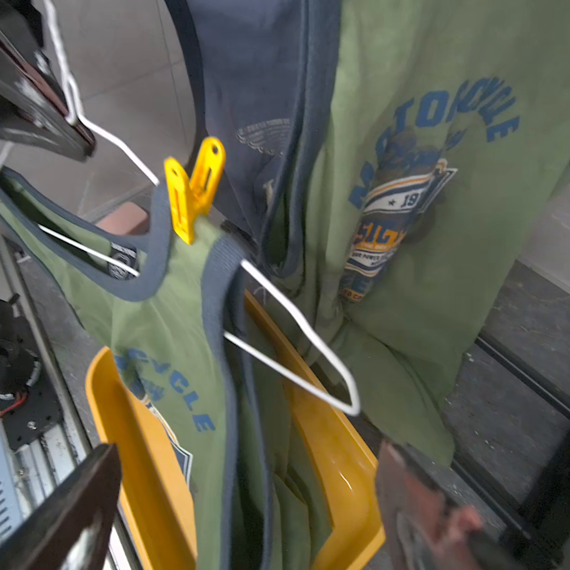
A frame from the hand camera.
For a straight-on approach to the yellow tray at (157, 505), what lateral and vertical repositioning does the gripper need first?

4.6 inches left, 13.8 inches down

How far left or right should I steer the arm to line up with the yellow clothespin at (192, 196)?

1.2 inches left

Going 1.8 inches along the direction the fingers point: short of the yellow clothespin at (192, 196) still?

yes

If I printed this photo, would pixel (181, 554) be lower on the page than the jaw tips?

yes

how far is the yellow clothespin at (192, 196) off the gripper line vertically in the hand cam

1.4 inches up

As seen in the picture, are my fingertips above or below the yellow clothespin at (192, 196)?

below

